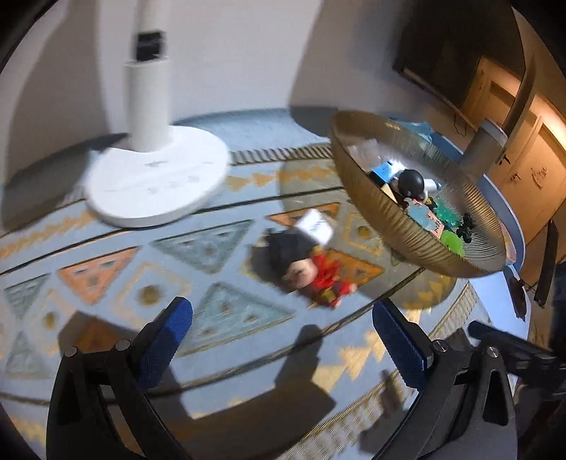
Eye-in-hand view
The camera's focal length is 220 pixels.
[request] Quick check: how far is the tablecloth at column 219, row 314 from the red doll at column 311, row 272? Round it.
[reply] about 7cm
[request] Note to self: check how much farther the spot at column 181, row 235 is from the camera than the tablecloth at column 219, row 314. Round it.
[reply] about 3cm
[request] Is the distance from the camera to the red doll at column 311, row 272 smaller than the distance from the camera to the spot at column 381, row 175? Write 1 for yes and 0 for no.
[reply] 1
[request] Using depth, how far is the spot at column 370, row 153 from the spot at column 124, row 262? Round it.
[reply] about 28cm
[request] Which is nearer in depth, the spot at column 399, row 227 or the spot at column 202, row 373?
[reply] the spot at column 202, row 373
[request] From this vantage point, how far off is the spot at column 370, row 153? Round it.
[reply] about 24cm
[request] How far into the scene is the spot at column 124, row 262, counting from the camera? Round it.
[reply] about 13cm
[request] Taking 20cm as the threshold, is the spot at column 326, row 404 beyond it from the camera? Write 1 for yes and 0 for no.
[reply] 0
